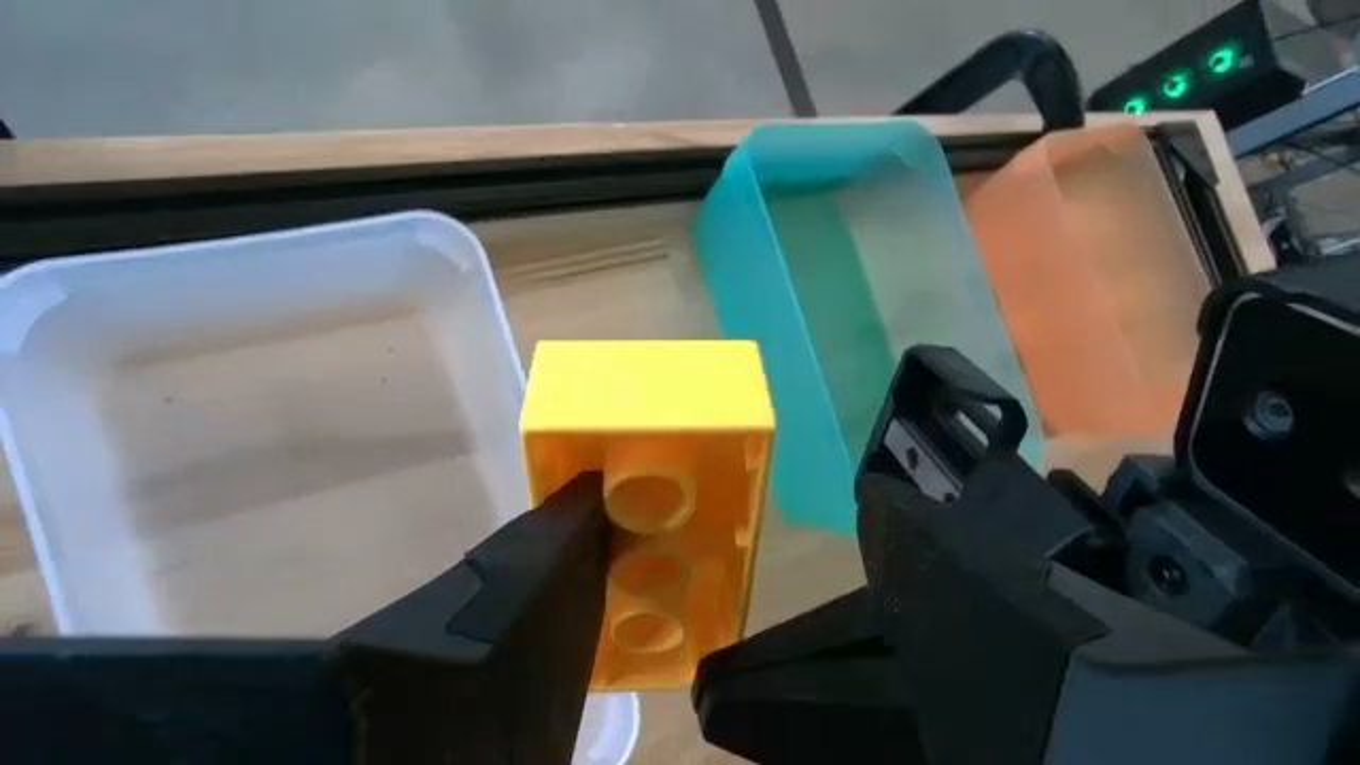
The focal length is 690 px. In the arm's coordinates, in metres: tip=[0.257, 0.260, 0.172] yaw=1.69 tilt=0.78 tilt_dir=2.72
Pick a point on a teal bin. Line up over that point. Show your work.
Teal bin: pixel (853, 253)
Where the gripper would land: (747, 508)
Gap right in the image ≈ 0.188 m
Gap up in the image ≈ 0.176 m
Image right, in the arm's axes = (cos(yaw), sin(yaw)) = (cos(1.69), sin(1.69)) = (-0.119, 0.993)
Image up, in the arm's axes = (-sin(yaw), cos(yaw)) = (-0.993, -0.119)
Move = gap right × image right + gap up × image up = 0.188 × (-0.119, 0.993) + 0.176 × (-0.993, -0.119) = (-0.197, 0.166) m
New position = tip + move = (0.257, 0.260) + (-0.197, 0.166) = (0.060, 0.426) m
Distance to move = √((-0.197)² + 0.166²) = 0.258 m
Lined up before moving (within 0.02 m)? 0.258 ≥ 0.02, so no
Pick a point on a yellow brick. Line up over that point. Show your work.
Yellow brick: pixel (647, 460)
Where the gripper would land: (747, 508)
Gap right in the image ≈ -0.021 m
Gap up in the image ≈ 0.004 m
Image right, in the arm's axes = (cos(yaw), sin(yaw)) = (cos(1.69), sin(1.69)) = (-0.119, 0.993)
Image up, in the arm's axes = (-sin(yaw), cos(yaw)) = (-0.993, -0.119)
Move = gap right × image right + gap up × image up = -0.021 × (-0.119, 0.993) + 0.004 × (-0.993, -0.119) = (-0.001, -0.021) m
New position = tip + move = (0.257, 0.260) + (-0.001, -0.021) = (0.256, 0.239) m
Distance to move = √((-0.001)² + (-0.021)²) = 0.021 m
Lined up before moving (within 0.02 m)? 0.021 ≥ 0.02, so no
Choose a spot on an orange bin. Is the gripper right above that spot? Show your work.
Orange bin: pixel (1063, 253)
Where the gripper would land: (747, 508)
Gap right in the image ≈ 0.302 m
Gap up in the image ≈ 0.179 m
Image right, in the arm's axes = (cos(yaw), sin(yaw)) = (cos(1.69), sin(1.69)) = (-0.119, 0.993)
Image up, in the arm's axes = (-sin(yaw), cos(yaw)) = (-0.993, -0.119)
Move = gap right × image right + gap up × image up = 0.302 × (-0.119, 0.993) + 0.179 × (-0.993, -0.119) = (-0.214, 0.279) m
New position = tip + move = (0.257, 0.260) + (-0.214, 0.279) = (0.043, 0.539) m
Distance to move = √((-0.214)² + 0.279²) = 0.352 m
Lined up (within 0.02 m)? 0.352 ≥ 0.02, so no
